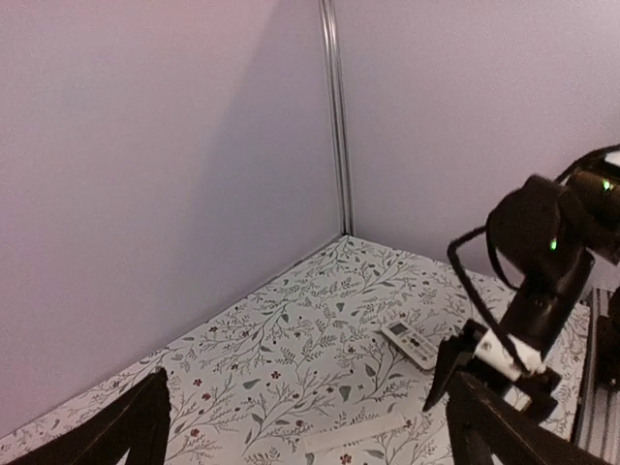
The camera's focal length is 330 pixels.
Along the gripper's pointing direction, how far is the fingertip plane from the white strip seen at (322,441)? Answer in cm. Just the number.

17.2

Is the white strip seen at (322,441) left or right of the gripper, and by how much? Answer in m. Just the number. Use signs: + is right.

0.019

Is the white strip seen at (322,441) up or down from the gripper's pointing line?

down

